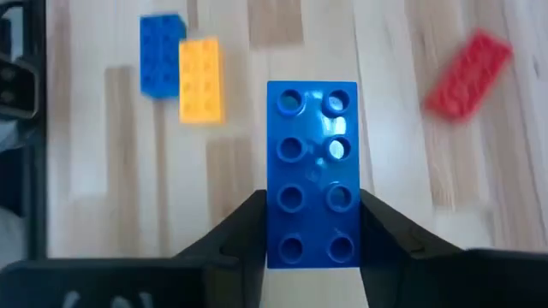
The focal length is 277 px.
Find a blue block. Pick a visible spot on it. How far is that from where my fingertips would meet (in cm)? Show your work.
Where the fingertips would meet: pixel (304, 202), depth ~ 10.9 cm
Blue block: pixel (312, 171), depth ~ 9.1 cm
Forward = object depth - fingertip depth = 9.1 - 10.9 = -1.8 cm
Right of the fingertips ~ 0.1 cm
Down from the fingertips ~ -1.3 cm
Total distance = sqrt(forward**2 + right**2 + down**2) = sqrt((-1.8)**2 + 0.1**2 + (-1.3)**2) = 2.2 cm
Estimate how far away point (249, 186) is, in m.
0.224
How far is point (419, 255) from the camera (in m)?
0.059
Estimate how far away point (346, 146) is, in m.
0.092
